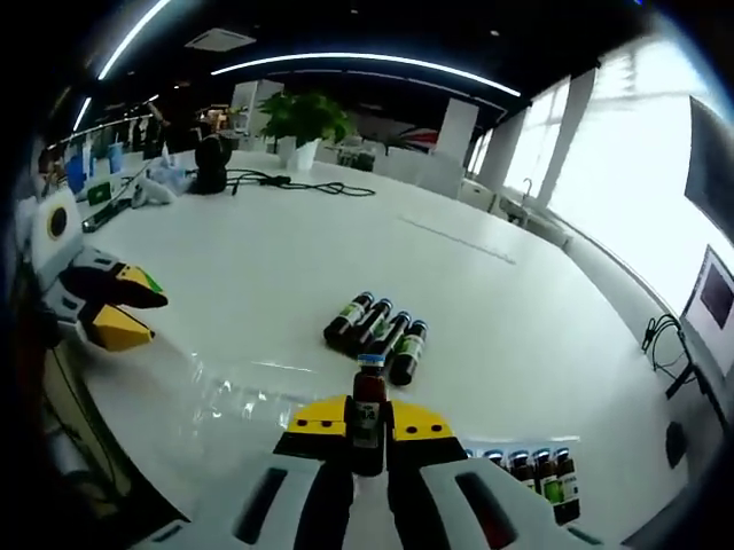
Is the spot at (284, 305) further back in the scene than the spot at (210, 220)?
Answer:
no
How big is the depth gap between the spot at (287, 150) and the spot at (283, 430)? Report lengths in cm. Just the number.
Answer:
63.8
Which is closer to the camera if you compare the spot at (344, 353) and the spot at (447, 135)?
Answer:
spot at (344, 353)
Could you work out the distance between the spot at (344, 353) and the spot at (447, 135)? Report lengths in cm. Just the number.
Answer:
524.3
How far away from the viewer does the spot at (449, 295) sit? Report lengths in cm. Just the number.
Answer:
30.5
